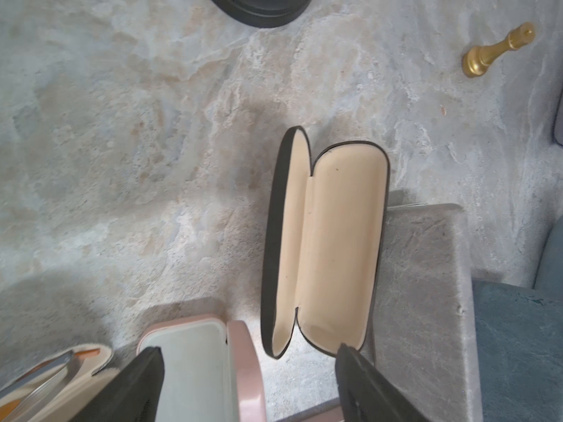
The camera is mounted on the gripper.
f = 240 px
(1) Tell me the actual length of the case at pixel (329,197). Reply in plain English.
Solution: The physical length of the case at pixel (329,197) comes to roughly 15.8 centimetres.
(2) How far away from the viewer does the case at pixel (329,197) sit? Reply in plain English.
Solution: The depth of the case at pixel (329,197) is 20.7 centimetres.
